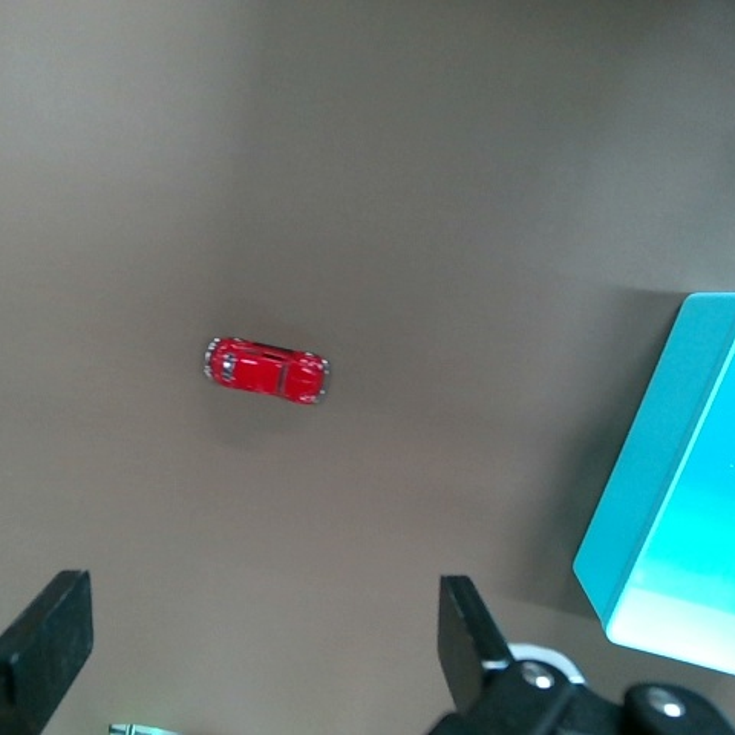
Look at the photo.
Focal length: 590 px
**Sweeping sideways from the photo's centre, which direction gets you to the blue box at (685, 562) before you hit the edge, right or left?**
right

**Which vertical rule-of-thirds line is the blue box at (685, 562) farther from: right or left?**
left

